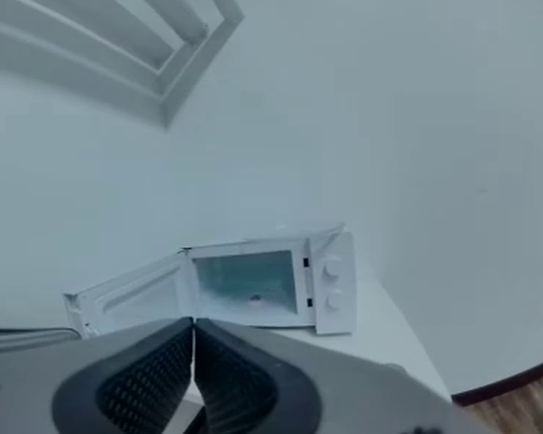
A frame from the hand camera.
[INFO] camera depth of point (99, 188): 567 mm
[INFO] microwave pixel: (261, 277)
